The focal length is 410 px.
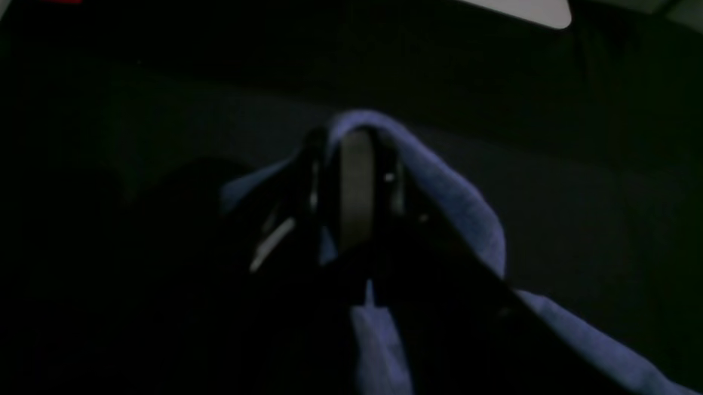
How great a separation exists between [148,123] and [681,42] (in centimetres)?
57.9

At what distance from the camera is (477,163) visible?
317 mm

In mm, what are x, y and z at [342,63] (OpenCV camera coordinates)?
(-8, -108, 327)

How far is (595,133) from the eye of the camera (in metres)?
0.368

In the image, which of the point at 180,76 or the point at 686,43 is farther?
the point at 686,43

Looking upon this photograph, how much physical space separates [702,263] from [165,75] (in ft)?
1.427

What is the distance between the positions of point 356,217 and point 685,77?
0.527 m

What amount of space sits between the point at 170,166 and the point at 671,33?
57.0 centimetres

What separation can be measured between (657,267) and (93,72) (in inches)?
16.90

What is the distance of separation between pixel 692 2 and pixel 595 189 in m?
0.305

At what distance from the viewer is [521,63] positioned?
386 millimetres

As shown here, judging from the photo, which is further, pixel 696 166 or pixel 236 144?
pixel 696 166

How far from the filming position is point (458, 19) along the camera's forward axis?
0.392 meters

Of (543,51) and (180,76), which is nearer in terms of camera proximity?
(180,76)

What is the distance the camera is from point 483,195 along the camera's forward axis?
30.4 centimetres

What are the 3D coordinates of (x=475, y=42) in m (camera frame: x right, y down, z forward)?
(0.116, -0.146, 0.383)

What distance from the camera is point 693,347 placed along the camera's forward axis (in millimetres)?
290

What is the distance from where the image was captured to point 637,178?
0.355 m

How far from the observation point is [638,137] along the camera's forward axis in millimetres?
381

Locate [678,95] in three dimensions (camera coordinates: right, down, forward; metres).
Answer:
(0.343, -0.108, 0.429)

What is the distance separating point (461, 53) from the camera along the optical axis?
37.0 centimetres
